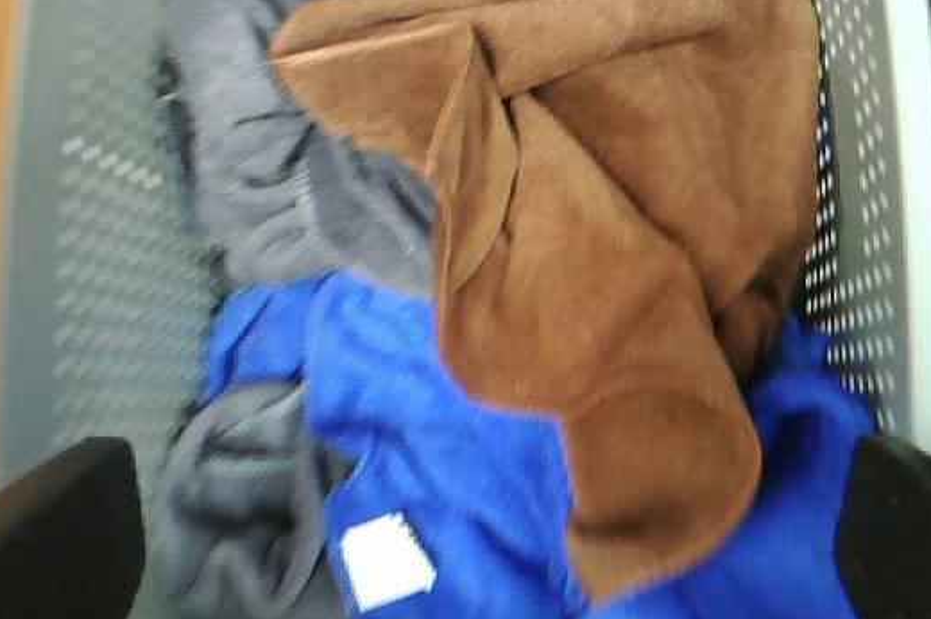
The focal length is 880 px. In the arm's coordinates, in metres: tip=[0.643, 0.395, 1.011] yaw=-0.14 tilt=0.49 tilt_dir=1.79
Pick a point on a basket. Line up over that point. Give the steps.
Basket: at (906, 237)
Spot straight below the gripper: (575, 415)
Offset right in the picture ≈ 0.089 m
Offset up in the picture ≈ 0.052 m
Picture right, in the arm's axes = (cos(yaw), sin(yaw)) = (cos(-0.14), sin(-0.14)) = (0.990, -0.140)
Picture up, in the arm's axes = (-sin(yaw), cos(yaw)) = (0.140, 0.990)
Move = offset right × picture right + offset up × picture up = 0.089 × (0.990, -0.140) + 0.052 × (0.140, 0.990) = (0.095, 0.039) m
New position = tip + move = (0.643, 0.395) + (0.095, 0.039) = (0.738, 0.434) m
Distance to move = √(0.095² + 0.039²) = 0.103 m
Lined up before moving (within 0.02 m)? 0.103 ≥ 0.02, so no
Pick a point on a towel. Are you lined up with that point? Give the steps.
Towel: at (622, 237)
Spot straight below the gripper: (575, 415)
Offset right in the picture ≈ 0.015 m
Offset up in the picture ≈ 0.061 m
Picture right, in the arm's axes = (cos(yaw), sin(yaw)) = (cos(-0.14), sin(-0.14)) = (0.990, -0.140)
Picture up, in the arm's axes = (-sin(yaw), cos(yaw)) = (0.140, 0.990)
Move = offset right × picture right + offset up × picture up = 0.015 × (0.990, -0.140) + 0.061 × (0.140, 0.990) = (0.023, 0.058) m
New position = tip + move = (0.643, 0.395) + (0.023, 0.058) = (0.666, 0.453) m
Distance to move = √(0.023² + 0.058²) = 0.062 m
Lined up (within 0.02 m)? 0.062 ≥ 0.02, so no
